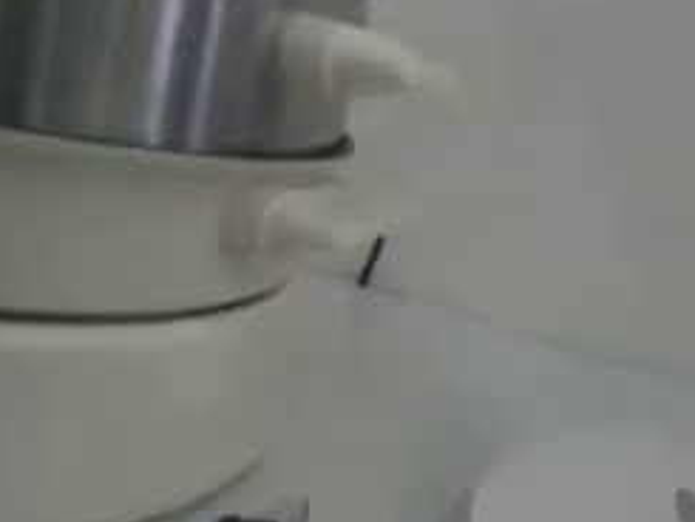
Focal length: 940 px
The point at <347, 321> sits 65.5 cm from the camera.
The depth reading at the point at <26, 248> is 29.8 cm.
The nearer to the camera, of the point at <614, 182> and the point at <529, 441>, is the point at <529, 441>.
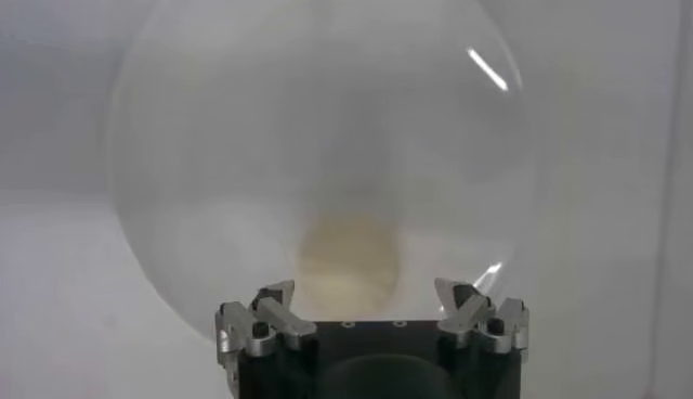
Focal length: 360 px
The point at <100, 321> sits 24.9 cm from the camera.
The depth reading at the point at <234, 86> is 25.2 cm.
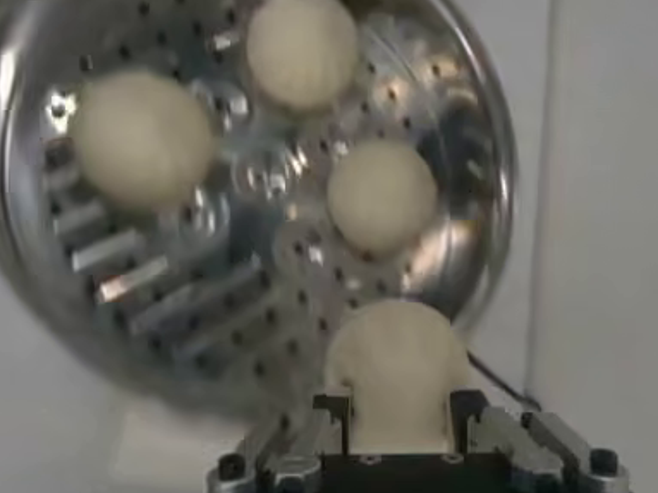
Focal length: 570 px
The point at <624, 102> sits 57.8 cm from the camera.
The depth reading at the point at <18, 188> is 30.8 cm.
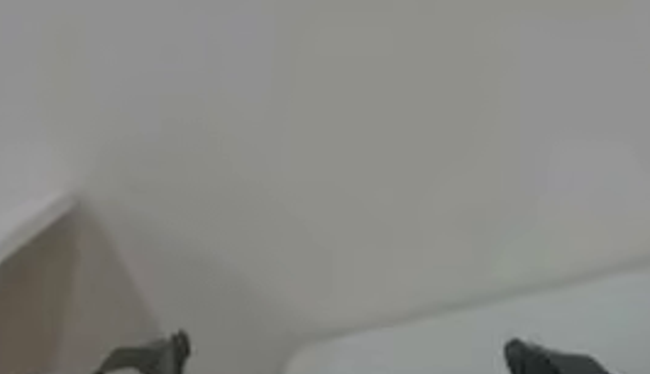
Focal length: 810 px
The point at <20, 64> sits 73.7 cm from the camera.
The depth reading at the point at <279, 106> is 70.4 cm.
